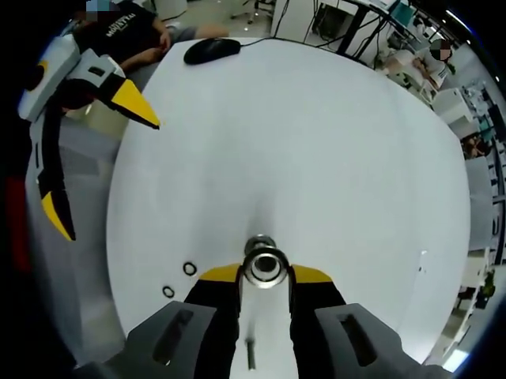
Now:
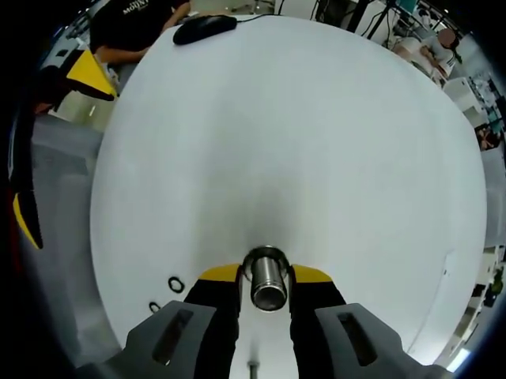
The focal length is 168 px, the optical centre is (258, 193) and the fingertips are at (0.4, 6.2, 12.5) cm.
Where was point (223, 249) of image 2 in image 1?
[224, 246]
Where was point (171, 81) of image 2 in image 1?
[183, 99]
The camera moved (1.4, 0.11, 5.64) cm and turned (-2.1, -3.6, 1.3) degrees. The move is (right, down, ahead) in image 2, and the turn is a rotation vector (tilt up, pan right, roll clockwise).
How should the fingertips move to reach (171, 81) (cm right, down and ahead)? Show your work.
In image 1: (183, 99)
Lens distortion: too large to triangulate
Estimated depth ≈ 16.3 cm
Right of the camera ≈ -11.6 cm
Down from the camera ≈ -14.7 cm
From the fingertips = (right, down, depth) − fingertips = (-11.6, -14.7, 16.3) − (0.4, 6.2, 12.5) = (-12.0, -20.9, 3.8) cm
Between the fingers? no
